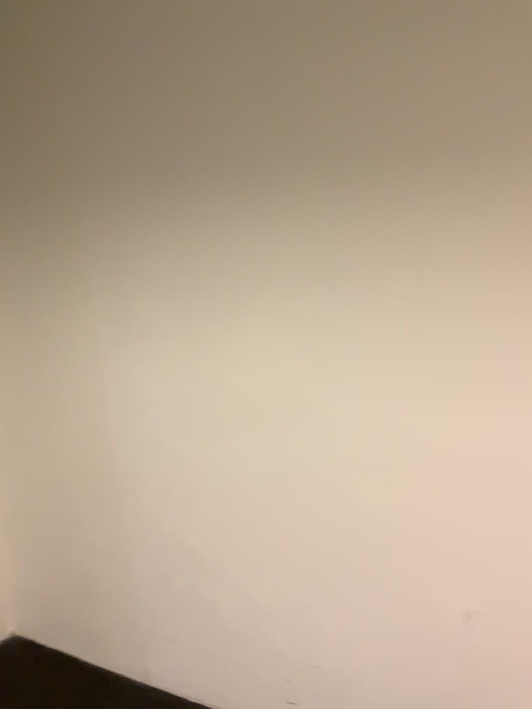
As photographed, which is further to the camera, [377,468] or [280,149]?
[377,468]

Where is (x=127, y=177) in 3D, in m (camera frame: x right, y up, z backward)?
(-0.32, 0.39, -1.36)

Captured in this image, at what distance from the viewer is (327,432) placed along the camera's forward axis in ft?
4.35

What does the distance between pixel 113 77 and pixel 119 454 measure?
37.4 inches

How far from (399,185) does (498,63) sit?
25 centimetres

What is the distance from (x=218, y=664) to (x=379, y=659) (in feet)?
1.62

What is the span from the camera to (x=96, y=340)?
1543 millimetres

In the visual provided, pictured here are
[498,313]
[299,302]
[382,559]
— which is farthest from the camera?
[382,559]

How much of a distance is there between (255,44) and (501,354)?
76 cm

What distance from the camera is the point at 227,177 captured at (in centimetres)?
125

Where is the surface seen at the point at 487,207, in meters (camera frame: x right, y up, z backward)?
(0.40, 0.25, -1.05)

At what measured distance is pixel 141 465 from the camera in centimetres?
160

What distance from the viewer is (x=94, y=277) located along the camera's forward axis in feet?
4.88

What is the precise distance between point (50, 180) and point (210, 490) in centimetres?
87

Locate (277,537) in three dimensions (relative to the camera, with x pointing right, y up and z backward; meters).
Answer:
(0.03, -0.47, -1.47)

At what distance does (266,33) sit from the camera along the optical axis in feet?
3.75

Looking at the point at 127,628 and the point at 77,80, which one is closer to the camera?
the point at 77,80

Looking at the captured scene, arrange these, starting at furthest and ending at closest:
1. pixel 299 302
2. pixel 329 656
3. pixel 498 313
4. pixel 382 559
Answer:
1. pixel 329 656
2. pixel 382 559
3. pixel 299 302
4. pixel 498 313

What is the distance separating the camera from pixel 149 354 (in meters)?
1.48

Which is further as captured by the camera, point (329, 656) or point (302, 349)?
point (329, 656)

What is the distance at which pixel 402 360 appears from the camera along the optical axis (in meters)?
1.20

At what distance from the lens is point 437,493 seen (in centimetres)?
125

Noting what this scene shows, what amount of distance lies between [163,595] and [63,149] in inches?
48.6
